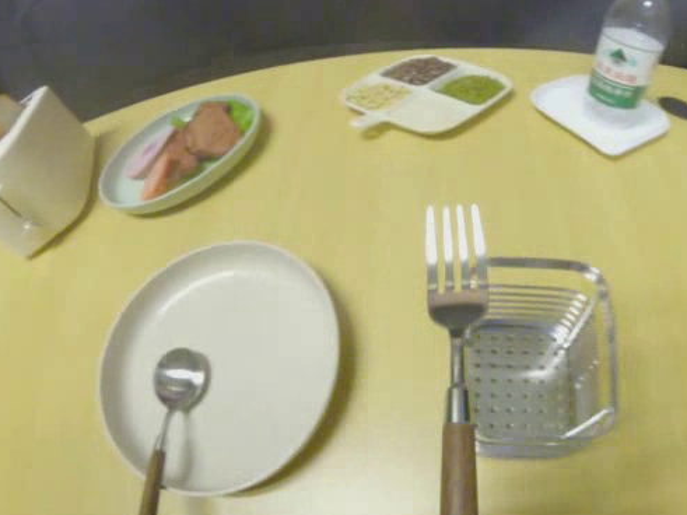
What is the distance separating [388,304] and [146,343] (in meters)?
0.214

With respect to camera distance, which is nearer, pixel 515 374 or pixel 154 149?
pixel 515 374

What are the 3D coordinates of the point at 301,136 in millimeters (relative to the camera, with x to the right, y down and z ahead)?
(-55, -162, 518)

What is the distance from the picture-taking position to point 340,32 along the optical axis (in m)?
0.676

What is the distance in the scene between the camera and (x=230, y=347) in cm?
35.0

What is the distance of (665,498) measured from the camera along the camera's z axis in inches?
8.03

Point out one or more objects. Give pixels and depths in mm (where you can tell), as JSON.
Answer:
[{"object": "fork", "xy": [456, 304]}, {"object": "spoon", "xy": [168, 430], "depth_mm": 320}, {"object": "wire holder", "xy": [544, 363]}, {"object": "plate", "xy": [262, 318], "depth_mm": 358}]

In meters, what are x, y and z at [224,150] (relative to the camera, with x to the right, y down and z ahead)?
(-0.139, -0.143, 0.499)

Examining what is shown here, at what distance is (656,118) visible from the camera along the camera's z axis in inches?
16.79

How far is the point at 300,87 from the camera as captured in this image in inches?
23.82

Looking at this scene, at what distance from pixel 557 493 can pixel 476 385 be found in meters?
0.101

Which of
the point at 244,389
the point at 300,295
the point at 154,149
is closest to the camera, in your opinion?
the point at 244,389

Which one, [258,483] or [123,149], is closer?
[258,483]

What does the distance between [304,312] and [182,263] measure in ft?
0.415

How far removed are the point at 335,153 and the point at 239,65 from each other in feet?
1.405

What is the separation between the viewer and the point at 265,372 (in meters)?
0.329

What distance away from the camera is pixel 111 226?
50.8 cm

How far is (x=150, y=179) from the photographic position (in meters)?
0.497
